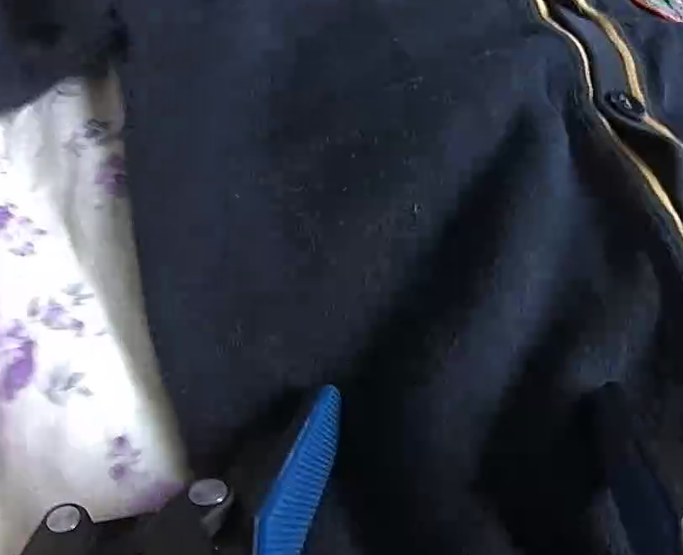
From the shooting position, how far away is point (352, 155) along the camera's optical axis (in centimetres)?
14.2

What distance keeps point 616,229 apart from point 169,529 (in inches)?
5.13

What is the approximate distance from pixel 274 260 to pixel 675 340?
0.348ft

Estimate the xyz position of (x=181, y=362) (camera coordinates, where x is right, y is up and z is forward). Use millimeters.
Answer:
(-40, -20, 121)

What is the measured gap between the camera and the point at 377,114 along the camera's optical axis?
14.9 cm

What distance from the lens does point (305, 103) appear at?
155 mm

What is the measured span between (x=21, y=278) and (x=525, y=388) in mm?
132

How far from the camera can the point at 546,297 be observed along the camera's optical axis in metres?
0.122

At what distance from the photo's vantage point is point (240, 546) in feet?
0.229

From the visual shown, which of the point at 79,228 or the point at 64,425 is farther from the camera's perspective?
the point at 79,228

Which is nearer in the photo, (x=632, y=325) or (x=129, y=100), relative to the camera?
(x=632, y=325)

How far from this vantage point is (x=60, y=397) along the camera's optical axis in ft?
0.361

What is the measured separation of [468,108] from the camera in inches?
5.69

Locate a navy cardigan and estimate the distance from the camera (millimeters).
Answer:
(403, 150), 140 millimeters

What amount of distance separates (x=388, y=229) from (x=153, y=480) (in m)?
0.084

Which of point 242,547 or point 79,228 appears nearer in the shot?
point 242,547

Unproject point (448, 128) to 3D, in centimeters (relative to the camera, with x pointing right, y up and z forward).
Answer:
(3.0, 4.3, 14.1)

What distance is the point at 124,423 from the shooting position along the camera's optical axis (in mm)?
112
